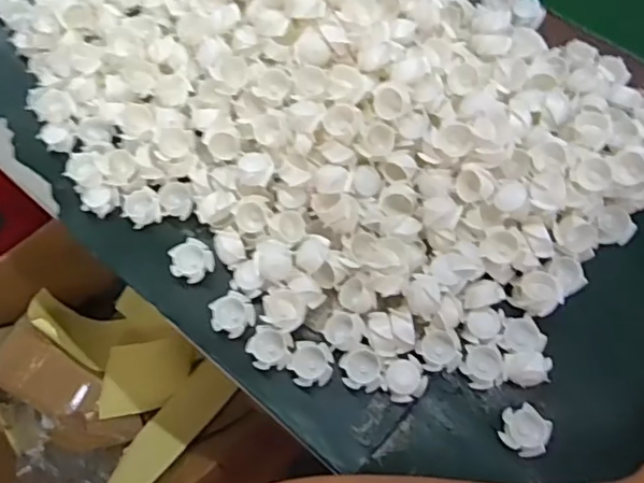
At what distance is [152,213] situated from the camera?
501 millimetres

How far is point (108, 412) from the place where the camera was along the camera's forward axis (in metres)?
0.955

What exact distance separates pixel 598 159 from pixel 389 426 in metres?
0.245

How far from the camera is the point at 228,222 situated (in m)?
0.481

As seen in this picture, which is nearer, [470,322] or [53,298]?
[470,322]

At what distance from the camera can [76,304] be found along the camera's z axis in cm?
104.3

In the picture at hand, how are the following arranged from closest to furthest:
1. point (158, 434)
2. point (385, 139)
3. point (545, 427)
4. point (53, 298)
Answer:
point (545, 427) < point (385, 139) < point (158, 434) < point (53, 298)

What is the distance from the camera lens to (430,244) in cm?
45.6

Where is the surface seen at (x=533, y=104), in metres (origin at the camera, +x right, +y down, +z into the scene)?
(0.163, -0.105, 0.466)

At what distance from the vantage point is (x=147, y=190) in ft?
1.658

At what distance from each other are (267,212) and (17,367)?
68.1 cm

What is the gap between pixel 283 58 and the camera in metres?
0.477

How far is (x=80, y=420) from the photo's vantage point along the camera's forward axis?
94.4 centimetres

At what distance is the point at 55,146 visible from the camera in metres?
0.532

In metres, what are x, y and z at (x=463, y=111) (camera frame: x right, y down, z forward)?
(0.104, -0.096, 0.445)

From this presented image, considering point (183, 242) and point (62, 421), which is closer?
point (183, 242)

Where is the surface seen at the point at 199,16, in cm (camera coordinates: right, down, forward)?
(-10.3, -18.8, 50.6)

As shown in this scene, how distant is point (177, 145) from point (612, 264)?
42.2 centimetres

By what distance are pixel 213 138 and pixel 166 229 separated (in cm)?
8.6

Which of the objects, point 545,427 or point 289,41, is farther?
point 289,41

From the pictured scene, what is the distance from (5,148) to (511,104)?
44.1 centimetres

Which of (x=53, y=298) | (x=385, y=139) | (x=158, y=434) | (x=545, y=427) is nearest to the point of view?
(x=545, y=427)

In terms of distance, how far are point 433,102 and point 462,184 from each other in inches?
2.64
